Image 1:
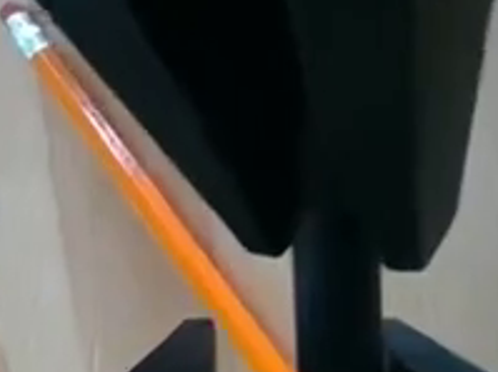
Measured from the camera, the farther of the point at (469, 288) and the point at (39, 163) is the point at (39, 163).
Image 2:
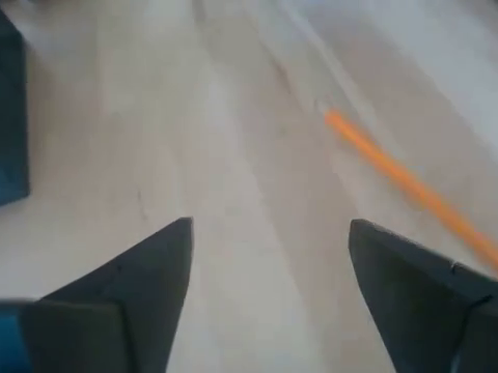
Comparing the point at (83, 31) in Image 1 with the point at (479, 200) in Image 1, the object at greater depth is the point at (479, 200) in Image 1.
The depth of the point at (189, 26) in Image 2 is 31.7 centimetres.
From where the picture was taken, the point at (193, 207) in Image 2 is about 21.0 centimetres away.
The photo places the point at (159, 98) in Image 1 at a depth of 7.8 centimetres.
